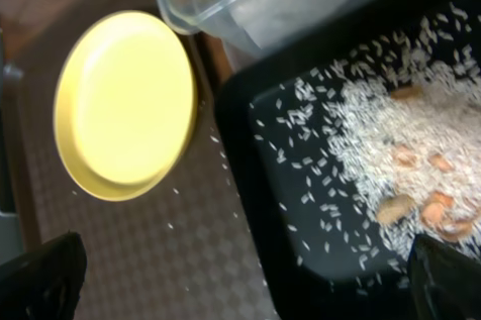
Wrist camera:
Which vertical direction in the frame gets the black tray at [313, 289] over to the yellow plate at [125, 99]? -> up
Will moving the gripper forward by 20 cm overshoot the black tray at [313, 289] at the fingertips? -> yep
if the gripper stays where it is, does the black tray at [313, 289] have to go left to line up with it? -> yep
Is the black tray at [313, 289] to the right of the yellow plate at [125, 99] or to the left of it, in the image? -> right
After the gripper moves 10 cm in its pointing direction, are the fingertips beyond the point level with the yellow plate at [125, 99]? -> nope
